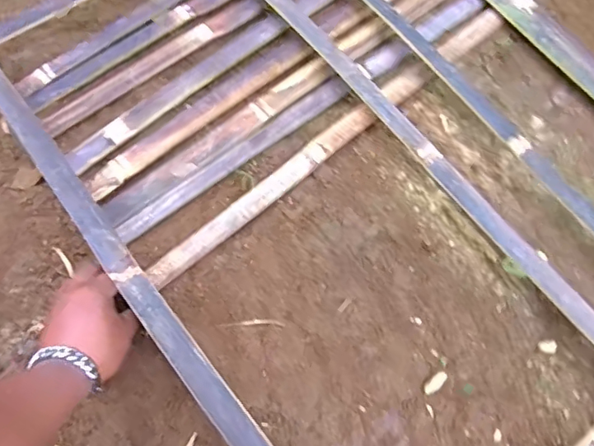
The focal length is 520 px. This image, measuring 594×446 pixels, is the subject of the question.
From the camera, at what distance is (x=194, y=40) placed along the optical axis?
0.697m

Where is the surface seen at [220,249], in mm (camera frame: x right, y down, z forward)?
(-89, 31, 618)

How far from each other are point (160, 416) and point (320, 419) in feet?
0.558

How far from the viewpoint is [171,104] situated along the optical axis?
2.212ft

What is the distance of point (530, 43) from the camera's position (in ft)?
2.280

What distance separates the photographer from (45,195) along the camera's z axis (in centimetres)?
64.7

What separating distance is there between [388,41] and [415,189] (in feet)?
0.721

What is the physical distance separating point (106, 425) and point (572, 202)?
564 millimetres

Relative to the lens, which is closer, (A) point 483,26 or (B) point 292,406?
(B) point 292,406

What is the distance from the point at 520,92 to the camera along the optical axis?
68.5 centimetres

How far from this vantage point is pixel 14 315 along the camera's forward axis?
0.602m

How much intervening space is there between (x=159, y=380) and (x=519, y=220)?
45.6 centimetres

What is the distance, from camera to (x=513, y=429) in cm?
56.2

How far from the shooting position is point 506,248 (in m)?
0.587

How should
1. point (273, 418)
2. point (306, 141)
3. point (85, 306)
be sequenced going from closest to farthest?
point (85, 306), point (273, 418), point (306, 141)

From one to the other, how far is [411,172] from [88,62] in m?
0.445

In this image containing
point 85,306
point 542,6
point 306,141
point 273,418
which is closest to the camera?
point 85,306

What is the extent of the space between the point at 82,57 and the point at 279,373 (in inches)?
18.85

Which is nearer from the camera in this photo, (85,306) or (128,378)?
(85,306)

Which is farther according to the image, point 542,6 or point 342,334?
point 542,6

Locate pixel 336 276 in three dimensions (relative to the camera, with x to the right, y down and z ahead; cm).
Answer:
(4.6, 6.2, 60.5)

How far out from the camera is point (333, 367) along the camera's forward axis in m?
0.579

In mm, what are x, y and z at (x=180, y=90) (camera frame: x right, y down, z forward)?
(-151, -174, 680)
